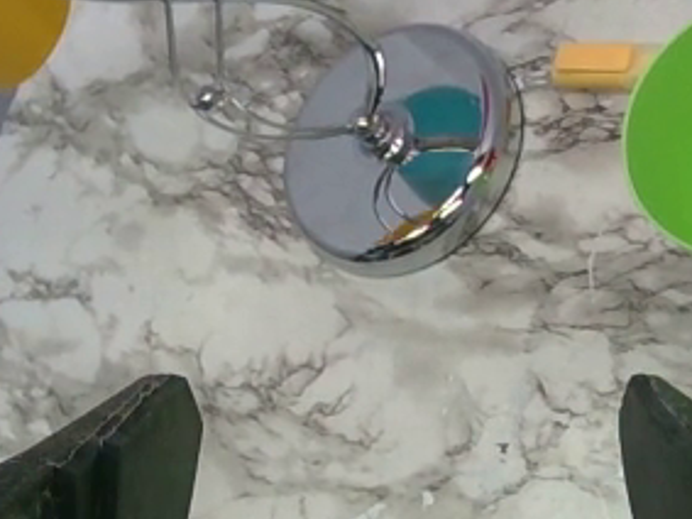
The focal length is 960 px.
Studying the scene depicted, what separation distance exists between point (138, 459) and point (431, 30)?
0.447m

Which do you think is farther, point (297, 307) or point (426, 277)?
point (297, 307)

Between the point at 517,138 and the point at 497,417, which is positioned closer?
the point at 497,417

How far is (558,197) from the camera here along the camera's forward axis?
1.565 feet

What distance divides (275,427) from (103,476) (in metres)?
0.431

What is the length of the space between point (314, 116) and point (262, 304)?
115 mm

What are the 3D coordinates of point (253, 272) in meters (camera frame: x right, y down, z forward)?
(-0.054, 0.008, 0.584)

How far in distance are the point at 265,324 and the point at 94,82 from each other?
0.935 feet

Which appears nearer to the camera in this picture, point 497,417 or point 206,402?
point 497,417

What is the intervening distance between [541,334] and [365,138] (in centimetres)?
14.4

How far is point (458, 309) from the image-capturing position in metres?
0.491

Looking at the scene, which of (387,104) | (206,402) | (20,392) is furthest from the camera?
(20,392)

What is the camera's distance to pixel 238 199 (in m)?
0.611

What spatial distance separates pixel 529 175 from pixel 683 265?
99 millimetres

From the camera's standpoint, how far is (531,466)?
44.0 centimetres

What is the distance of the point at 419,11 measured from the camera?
57.4cm

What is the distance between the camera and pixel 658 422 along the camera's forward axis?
12.0cm

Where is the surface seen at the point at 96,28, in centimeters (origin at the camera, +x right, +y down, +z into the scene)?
(-19.1, -17.9, 76.5)

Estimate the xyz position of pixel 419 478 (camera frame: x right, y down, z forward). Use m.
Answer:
(0.037, 0.109, 0.473)

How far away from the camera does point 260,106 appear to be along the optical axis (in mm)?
628

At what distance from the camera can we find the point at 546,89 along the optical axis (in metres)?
0.502

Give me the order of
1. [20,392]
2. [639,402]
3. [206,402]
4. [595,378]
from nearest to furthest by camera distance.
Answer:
1. [639,402]
2. [595,378]
3. [206,402]
4. [20,392]

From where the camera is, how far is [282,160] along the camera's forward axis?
601 mm
